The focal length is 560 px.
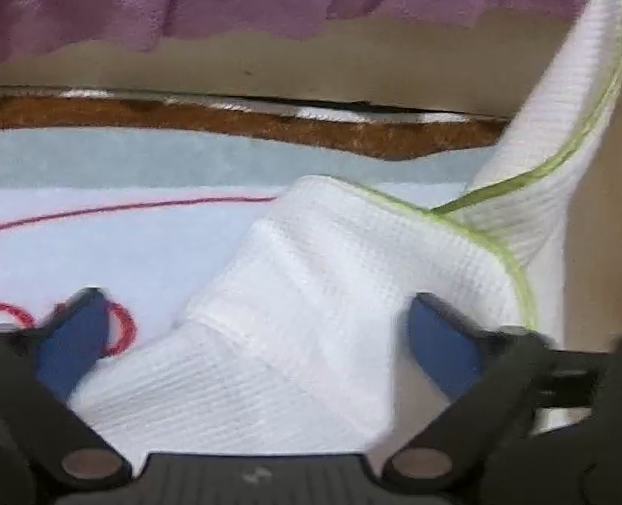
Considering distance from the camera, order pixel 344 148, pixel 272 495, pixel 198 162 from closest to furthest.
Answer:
pixel 272 495, pixel 198 162, pixel 344 148

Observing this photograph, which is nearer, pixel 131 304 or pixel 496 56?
pixel 131 304

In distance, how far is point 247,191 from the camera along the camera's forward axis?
196 mm

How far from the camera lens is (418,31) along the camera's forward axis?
230 millimetres

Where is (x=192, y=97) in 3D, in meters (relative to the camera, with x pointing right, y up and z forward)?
(-0.047, 0.062, 0.217)

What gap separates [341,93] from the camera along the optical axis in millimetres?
245

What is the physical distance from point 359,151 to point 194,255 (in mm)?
93

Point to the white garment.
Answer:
[308, 345]

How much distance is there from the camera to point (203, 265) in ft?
0.566

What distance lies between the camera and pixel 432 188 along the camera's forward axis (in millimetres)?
236

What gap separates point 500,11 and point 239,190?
147 millimetres

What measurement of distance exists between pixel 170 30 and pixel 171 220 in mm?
74

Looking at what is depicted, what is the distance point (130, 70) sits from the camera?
19.9 centimetres

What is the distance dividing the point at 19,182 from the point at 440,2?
7.06 inches

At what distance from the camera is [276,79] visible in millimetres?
229

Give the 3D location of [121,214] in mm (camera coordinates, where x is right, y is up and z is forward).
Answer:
(-60, 11, 171)

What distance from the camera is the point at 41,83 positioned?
187 mm

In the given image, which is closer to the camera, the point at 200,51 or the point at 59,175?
the point at 59,175
